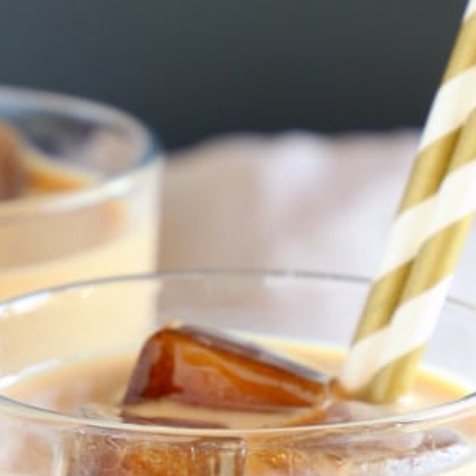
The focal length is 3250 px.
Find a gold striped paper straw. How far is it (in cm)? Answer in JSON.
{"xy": [455, 156], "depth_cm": 45.6}
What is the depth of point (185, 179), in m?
0.721
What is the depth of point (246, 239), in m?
0.706
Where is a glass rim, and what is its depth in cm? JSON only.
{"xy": [224, 432], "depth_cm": 44.1}
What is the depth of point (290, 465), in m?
0.443
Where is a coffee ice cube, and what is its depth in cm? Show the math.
Location: (221, 373)
Edges: (134, 363), (331, 388)
Size in the image = √((331 - 134)² + (388 - 363)²) = 199 px
Physical size ≈ 2.9 cm
Distance = focal length × physical size / size in the image = 3250 × 2.9 / 199 = 47.4 cm
